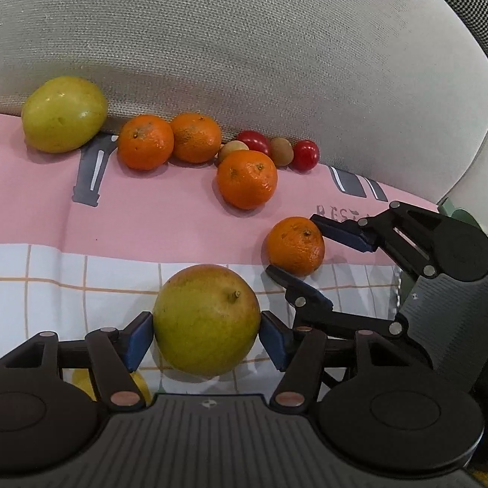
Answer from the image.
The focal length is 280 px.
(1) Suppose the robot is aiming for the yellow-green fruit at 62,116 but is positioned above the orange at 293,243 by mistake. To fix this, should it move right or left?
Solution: Left.
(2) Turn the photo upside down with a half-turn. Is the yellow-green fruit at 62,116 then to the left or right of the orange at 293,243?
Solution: Right.
